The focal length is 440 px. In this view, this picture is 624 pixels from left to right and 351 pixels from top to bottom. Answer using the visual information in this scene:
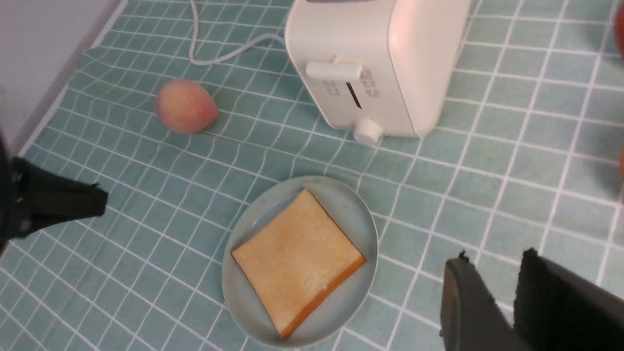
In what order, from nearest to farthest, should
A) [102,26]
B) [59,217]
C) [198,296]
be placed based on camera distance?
[59,217] → [198,296] → [102,26]

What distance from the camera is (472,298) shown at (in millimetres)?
91

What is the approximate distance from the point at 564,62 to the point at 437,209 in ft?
0.70

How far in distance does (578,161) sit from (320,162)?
27.8 cm

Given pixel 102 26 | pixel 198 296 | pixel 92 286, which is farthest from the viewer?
pixel 102 26

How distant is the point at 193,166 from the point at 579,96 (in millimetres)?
491

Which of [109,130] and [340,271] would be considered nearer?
[340,271]

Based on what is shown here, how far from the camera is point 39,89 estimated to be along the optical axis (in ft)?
3.06

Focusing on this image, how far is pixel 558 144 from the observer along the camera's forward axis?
444mm

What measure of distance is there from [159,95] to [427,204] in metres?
0.40

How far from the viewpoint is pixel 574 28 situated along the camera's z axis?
1.630 ft

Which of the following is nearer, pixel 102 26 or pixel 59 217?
pixel 59 217

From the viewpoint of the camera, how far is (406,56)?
1.260ft

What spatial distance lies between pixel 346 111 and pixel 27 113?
764mm

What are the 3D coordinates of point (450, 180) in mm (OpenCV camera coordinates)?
(138, -3, 472)

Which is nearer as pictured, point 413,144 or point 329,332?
point 329,332

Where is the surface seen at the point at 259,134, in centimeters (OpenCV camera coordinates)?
(-8.6, -6.9, 61.7)

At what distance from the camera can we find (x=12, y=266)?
0.71 m

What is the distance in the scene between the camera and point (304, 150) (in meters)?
0.57

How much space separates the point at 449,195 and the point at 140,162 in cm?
48.1

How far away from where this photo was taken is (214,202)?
0.59m

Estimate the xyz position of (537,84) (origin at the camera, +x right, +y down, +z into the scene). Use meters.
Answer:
(0.235, -0.108, 0.483)

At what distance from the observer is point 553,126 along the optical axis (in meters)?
0.46
